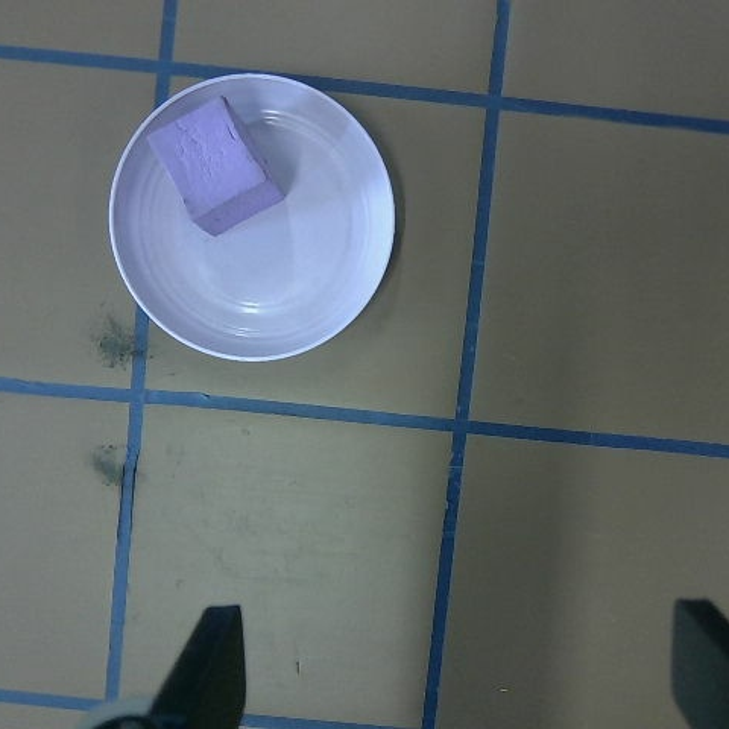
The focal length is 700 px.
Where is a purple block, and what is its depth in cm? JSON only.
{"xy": [205, 151], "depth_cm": 45.1}
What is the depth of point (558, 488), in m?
0.527
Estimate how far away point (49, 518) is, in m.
0.523
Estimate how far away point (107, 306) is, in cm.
51.7
